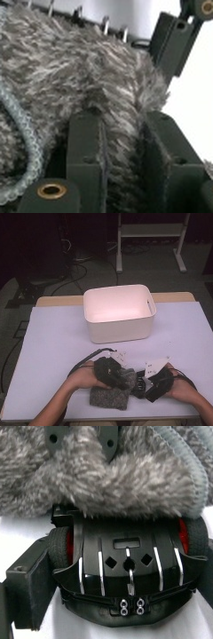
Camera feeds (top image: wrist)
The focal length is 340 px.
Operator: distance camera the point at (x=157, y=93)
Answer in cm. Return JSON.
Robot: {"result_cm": 10.7}
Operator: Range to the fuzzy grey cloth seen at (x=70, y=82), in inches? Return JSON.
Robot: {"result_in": 3.5}
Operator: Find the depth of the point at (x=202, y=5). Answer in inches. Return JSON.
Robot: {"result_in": 5.1}
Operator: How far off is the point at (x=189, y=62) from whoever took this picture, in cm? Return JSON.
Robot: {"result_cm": 18.5}
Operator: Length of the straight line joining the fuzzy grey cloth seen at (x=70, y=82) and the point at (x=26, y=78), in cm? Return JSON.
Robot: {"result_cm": 1.2}
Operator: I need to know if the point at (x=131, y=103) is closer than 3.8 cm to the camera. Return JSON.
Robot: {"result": false}
